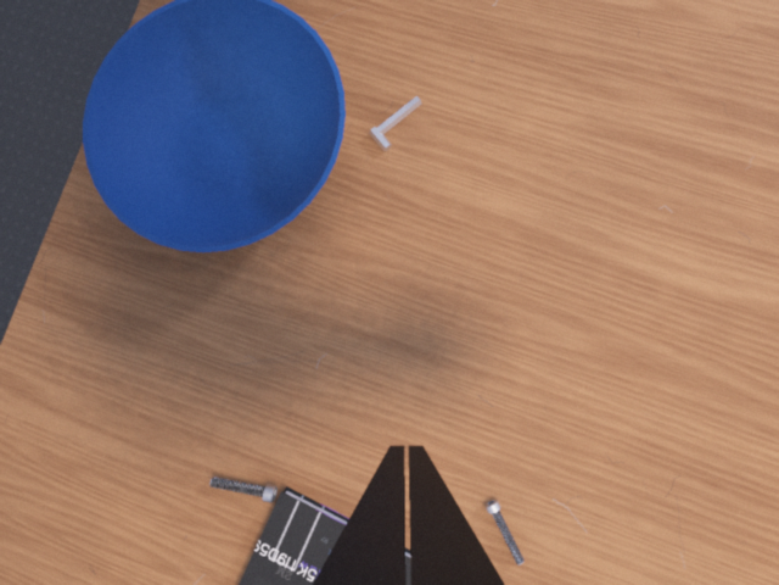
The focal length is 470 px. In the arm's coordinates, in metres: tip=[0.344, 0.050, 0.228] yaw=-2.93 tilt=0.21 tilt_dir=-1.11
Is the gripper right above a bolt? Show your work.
Bolt: at (504, 529)
Going straight down, the gripper lands at: (418, 400)
Gap right in the picture ≈ 0.045 m
Gap up in the picture ≈ -0.067 m
Picture right, in the arm's axes = (cos(yaw), sin(yaw)) = (cos(-2.93), sin(-2.93)) = (-0.978, -0.210)
Picture up, in the arm's axes = (-sin(yaw), cos(yaw)) = (0.210, -0.978)
Move = gap right * picture right + gap up * picture up = 0.045 * (-0.978, -0.210) + (-0.067) * (0.210, -0.978) = (-0.058, 0.056) m
Goal = tip + move = (0.344, 0.050) + (-0.058, 0.056) = (0.286, 0.106) m
Length of the move = sqrt((-0.058)^2 + 0.056^2) = 0.081 m
Lined up (within 0.02 m)? 0.081 >= 0.02, so no
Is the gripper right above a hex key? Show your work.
Hex key: at (392, 122)
Going straight down, the gripper lands at: (418, 400)
Gap right in the picture ≈ -0.013 m
Gap up in the picture ≈ 0.163 m
Picture right, in the arm's axes = (cos(yaw), sin(yaw)) = (cos(-2.93), sin(-2.93)) = (-0.978, -0.210)
Picture up, in the arm's axes = (-sin(yaw), cos(yaw)) = (0.210, -0.978)
Move = gap right * picture right + gap up * picture up = -0.013 * (-0.978, -0.210) + 0.163 * (0.210, -0.978) = (0.047, -0.157) m
Goal = tip + move = (0.344, 0.050) + (0.047, -0.157) = (0.391, -0.107) m
Length of the move = sqrt(0.047^2 + (-0.157)^2) = 0.164 m
Lined up (within 0.02 m)? 0.164 >= 0.02, so no
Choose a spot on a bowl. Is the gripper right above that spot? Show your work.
Bowl: at (213, 122)
Going straight down, the gripper lands at: (418, 400)
Gap right in the picture ≈ -0.124 m
Gap up in the picture ≈ 0.170 m
Picture right, in the arm's axes = (cos(yaw), sin(yaw)) = (cos(-2.93), sin(-2.93)) = (-0.978, -0.210)
Picture up, in the arm's axes = (-sin(yaw), cos(yaw)) = (0.210, -0.978)
Move = gap right * picture right + gap up * picture up = -0.124 * (-0.978, -0.210) + 0.170 * (0.210, -0.978) = (0.157, -0.140) m
Goal = tip + move = (0.344, 0.050) + (0.157, -0.140) = (0.501, -0.090) m
Length of the move = sqrt(0.157^2 + (-0.140)^2) = 0.210 m
Lined up (within 0.02 m)? 0.210 >= 0.02, so no
